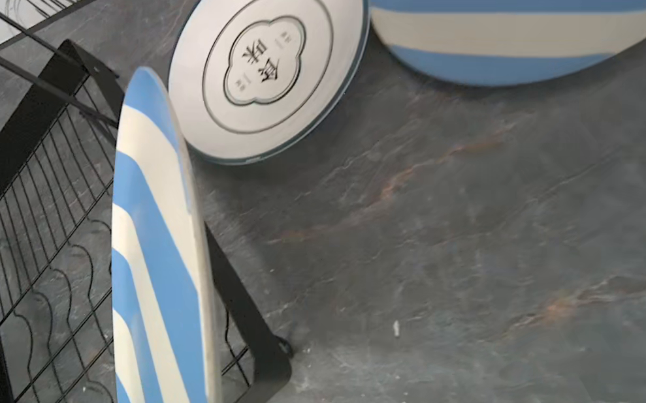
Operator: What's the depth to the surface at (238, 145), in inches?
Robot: ~14.7 in.
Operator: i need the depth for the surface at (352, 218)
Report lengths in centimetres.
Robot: ~33.5 cm.
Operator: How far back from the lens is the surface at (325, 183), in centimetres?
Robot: ~35.0 cm.
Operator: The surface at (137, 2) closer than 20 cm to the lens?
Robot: No.
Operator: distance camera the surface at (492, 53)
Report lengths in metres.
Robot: ~0.322 m.
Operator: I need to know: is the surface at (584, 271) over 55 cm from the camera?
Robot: No.
